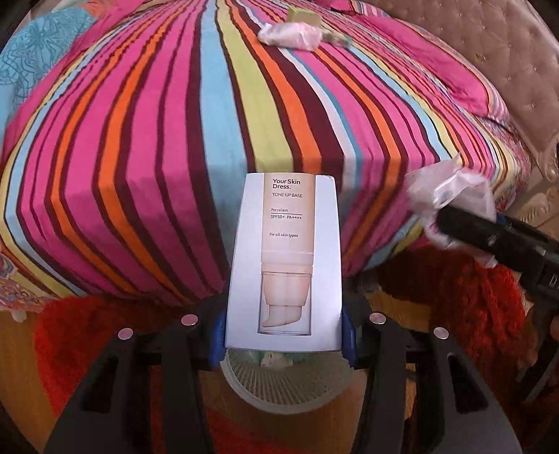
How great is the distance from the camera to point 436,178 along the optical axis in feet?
0.312

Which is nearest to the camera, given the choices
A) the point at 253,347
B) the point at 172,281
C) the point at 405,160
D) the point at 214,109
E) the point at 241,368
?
the point at 253,347

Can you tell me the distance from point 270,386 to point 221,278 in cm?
27.1

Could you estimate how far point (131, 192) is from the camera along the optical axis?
0.480ft

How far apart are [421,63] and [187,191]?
766mm

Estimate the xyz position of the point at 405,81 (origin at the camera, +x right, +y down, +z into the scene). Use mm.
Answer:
(236, -273, 300)

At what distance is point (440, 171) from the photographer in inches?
3.84

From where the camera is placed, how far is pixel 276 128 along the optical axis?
177mm

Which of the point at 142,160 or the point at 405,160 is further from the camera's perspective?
the point at 405,160

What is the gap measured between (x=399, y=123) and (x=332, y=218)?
207mm

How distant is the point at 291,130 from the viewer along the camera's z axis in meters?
0.179

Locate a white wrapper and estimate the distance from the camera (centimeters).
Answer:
(290, 35), 23.6 centimeters

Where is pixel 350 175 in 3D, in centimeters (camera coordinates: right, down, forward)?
(6.6, -4.8, 19.5)

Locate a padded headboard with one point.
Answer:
[500,63]

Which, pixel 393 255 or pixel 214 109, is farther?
pixel 393 255

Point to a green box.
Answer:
(301, 16)

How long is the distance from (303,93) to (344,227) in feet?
0.529

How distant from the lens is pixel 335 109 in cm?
19.7

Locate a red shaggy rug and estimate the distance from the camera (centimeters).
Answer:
(463, 308), 19.7 centimeters

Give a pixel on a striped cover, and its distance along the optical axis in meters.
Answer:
[174,152], 0.153 meters

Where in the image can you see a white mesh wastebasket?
(283,384)

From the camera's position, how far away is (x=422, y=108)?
0.253 meters

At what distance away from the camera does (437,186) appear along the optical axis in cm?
9.0
